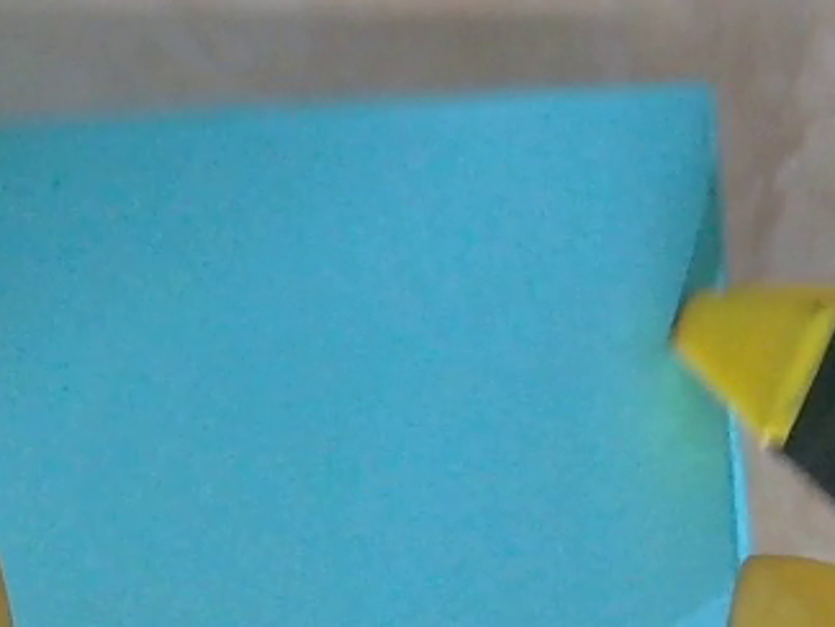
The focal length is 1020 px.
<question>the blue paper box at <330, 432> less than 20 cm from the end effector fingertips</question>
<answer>Yes.</answer>
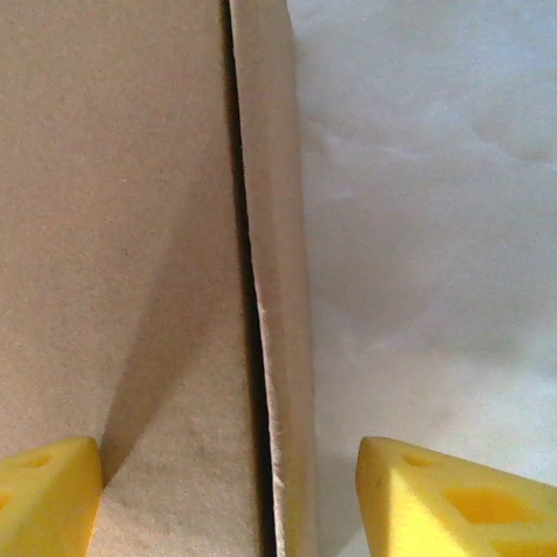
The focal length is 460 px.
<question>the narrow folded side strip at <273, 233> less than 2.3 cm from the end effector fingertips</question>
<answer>No.</answer>
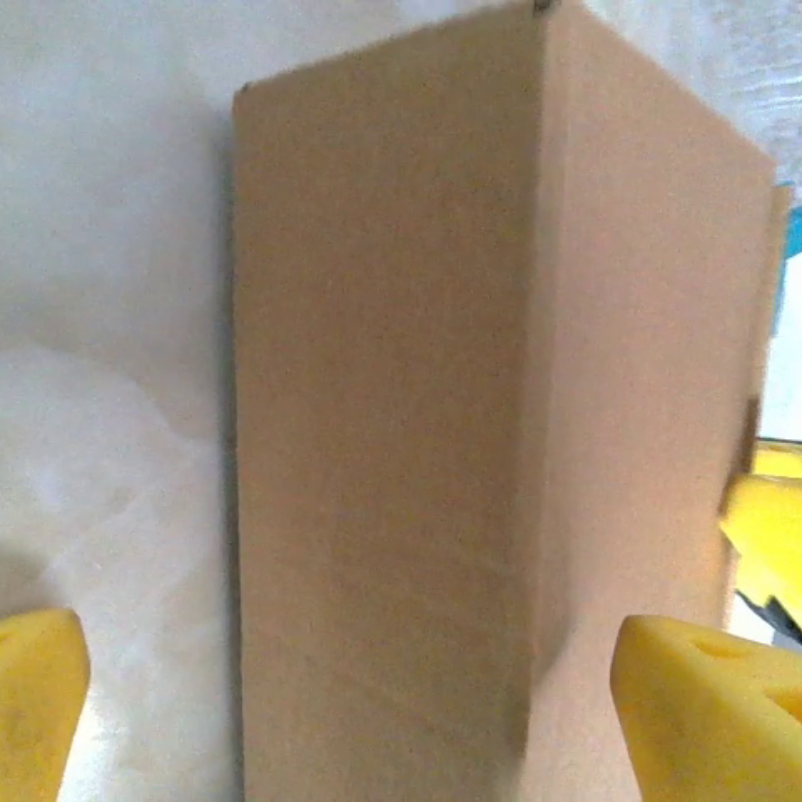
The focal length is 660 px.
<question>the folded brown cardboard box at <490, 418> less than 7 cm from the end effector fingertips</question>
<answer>Yes.</answer>
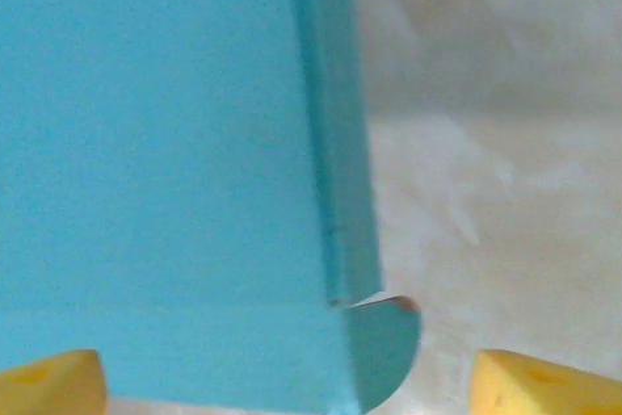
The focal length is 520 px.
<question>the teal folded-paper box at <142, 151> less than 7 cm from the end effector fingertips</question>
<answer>No.</answer>
